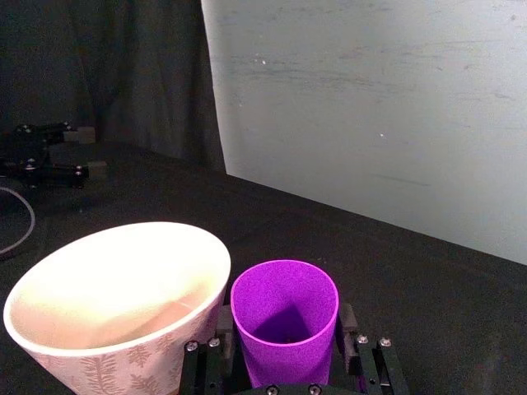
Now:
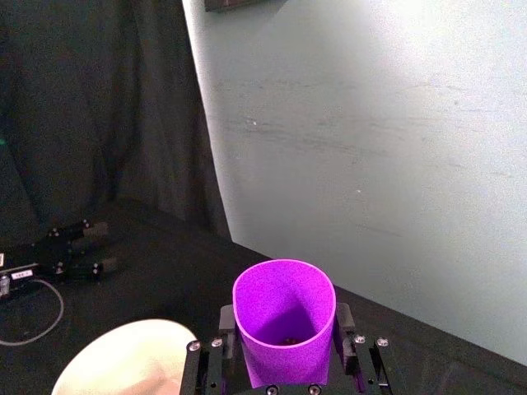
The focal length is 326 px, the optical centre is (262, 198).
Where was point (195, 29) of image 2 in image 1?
out of view
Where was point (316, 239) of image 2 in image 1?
[327, 194]
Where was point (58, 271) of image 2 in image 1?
[29, 167]
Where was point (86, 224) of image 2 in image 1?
[68, 126]
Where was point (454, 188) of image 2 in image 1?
[499, 124]
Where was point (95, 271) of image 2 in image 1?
[77, 173]
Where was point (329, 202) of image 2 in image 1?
[346, 150]
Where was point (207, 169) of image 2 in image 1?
[207, 113]
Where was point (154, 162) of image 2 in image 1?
[148, 104]
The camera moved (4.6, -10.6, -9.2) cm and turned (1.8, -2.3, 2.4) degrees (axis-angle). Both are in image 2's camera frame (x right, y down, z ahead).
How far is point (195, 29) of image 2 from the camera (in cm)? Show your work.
Same point in image 1: out of view, so can't triangulate
Estimated depth ≈ 94.1 cm
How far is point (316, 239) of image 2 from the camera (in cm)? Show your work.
Same point in image 1: (327, 194)
Lens distortion: small
Without the rotation = (327, 194) rotated by (-1.8, 2.3, -2.4) degrees = (341, 201)
Disparity in y = 201 - 239 = -38 px
Pixels from centre = 201 - 198 = 3 px
Depth = (focal length × move down - pixels from centre × move ahead) / disparity = (326 × (-10.6) - 3 × (-9.2)) / (-38) = (-3455.6 - (-27.6)) / (-38) = -3428 / (-38) = 90.2 cm
